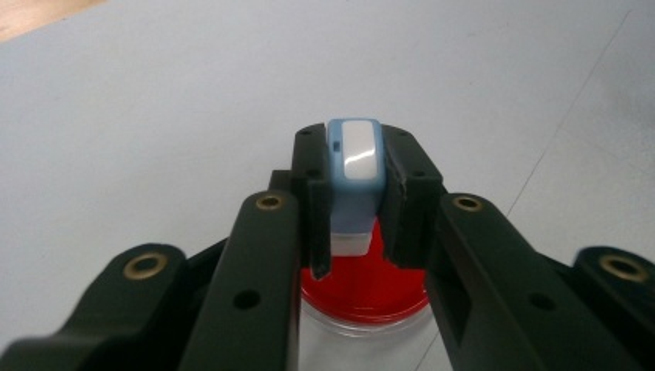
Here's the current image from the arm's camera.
(1) For this image, determine the depth of the surface at (475,190). (Unit: millimeters)
Solution: Approximately 175mm
(2) Along the viewing direction, how far away is the little blue-and-white stamp at (354,166) in millimeters?
Solution: Approximately 97mm
(3) what is distance of the surface at (152,183) to the camera
(Unit: millimeters)
Solution: Approximately 162mm
(4) Compare the surface at (281,254) with the surface at (651,141): which one is closer to the camera?
Solution: The surface at (281,254)
(5) The surface at (371,139) or the surface at (118,159), which one's closer?
Solution: The surface at (371,139)
(6) Roughly how far is the surface at (425,220) from the little blue-and-white stamp at (354,166) in the actual scene in millimeters?
Solution: Approximately 25mm
(7) From the surface at (152,183), how far is the surface at (651,141) in millimeters?
Solution: Approximately 289mm
